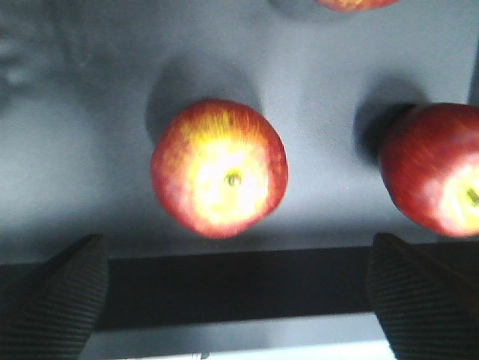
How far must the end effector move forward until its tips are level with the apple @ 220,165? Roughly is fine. 0.06 m
